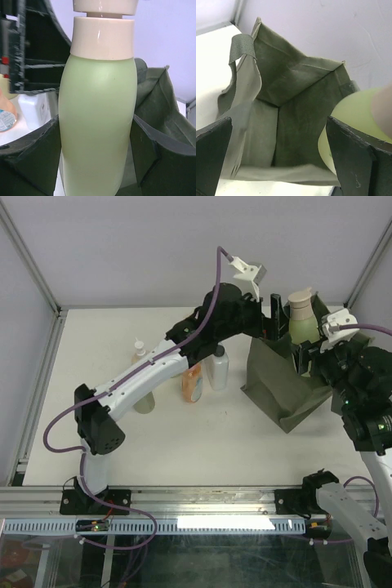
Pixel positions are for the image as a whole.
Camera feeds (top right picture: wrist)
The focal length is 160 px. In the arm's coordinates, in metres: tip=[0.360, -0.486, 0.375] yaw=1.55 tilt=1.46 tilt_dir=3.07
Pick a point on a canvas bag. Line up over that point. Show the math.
Canvas bag: pixel (287, 85)
Going straight down, the gripper lands at: (221, 169)
Gap right in the picture ≈ 0.095 m
Gap up in the picture ≈ 0.179 m
Picture right, in the arm's axes = (cos(yaw), sin(yaw)) = (cos(1.55), sin(1.55)) = (0.021, 1.000)
Picture up, in the arm's axes = (-sin(yaw), cos(yaw)) = (-1.000, 0.021)
Move = gap right × picture right + gap up × picture up = 0.095 × (0.021, 1.000) + 0.179 × (-1.000, 0.021) = (-0.177, 0.099) m
New position = tip + move = (0.360, -0.486) + (-0.177, 0.099) = (0.183, -0.387) m
Distance to move = √((-0.177)² + 0.099²) = 0.203 m
Lined up before moving (within 0.02 m)? 0.203 ≥ 0.02, so no
